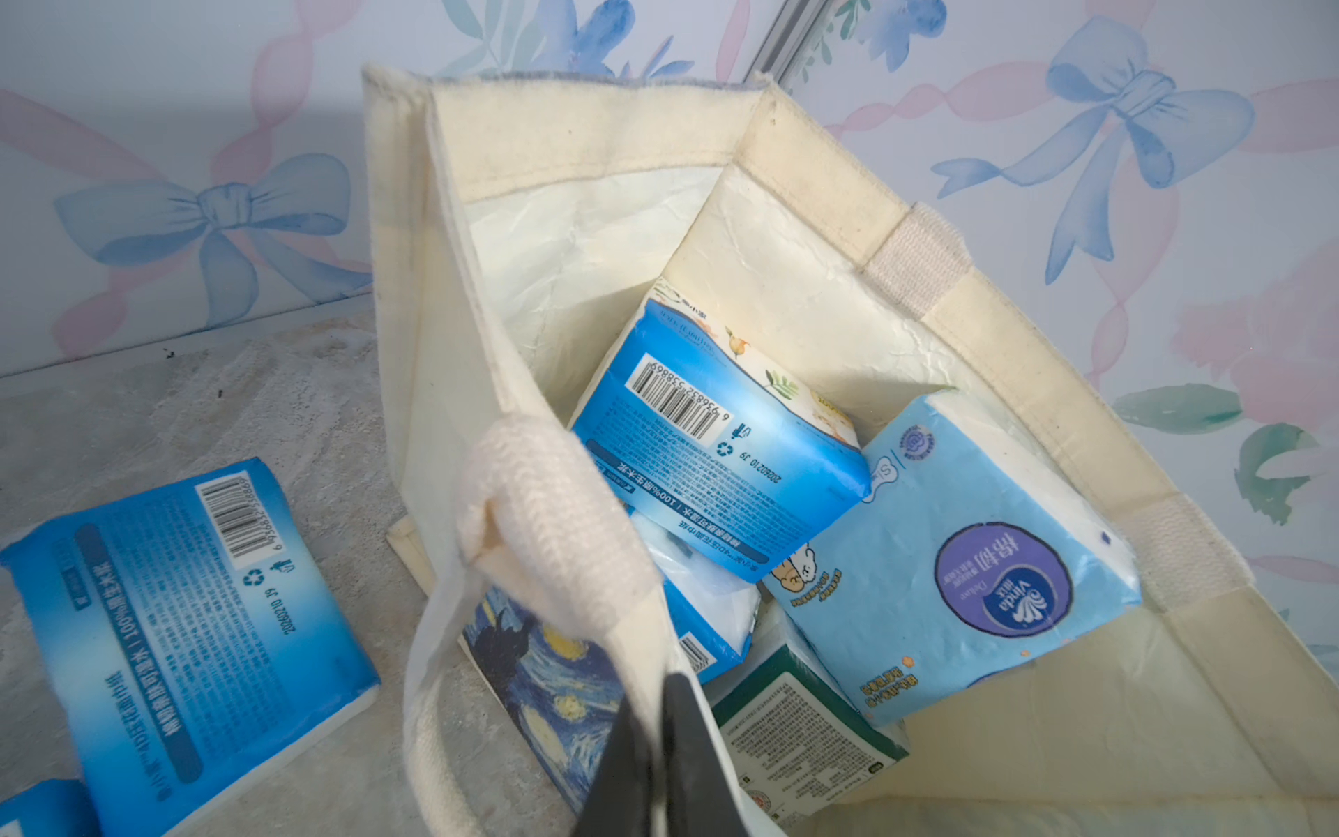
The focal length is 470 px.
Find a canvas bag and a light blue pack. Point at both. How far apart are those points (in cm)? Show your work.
Canvas bag: pixel (560, 190), depth: about 14.2 cm
Light blue pack: pixel (973, 568), depth: about 20.3 cm
Difference in the image plane: about 20.8 cm
Depth difference = 20.3 - 14.2 = 6.1 cm
Distance = sqrt(difference in the image plane^2 + depth difference^2) = sqrt(20.8^2 + 6.1^2) = 21.7 cm
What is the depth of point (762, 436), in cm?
22.0
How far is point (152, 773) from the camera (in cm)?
18.0
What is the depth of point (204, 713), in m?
0.19
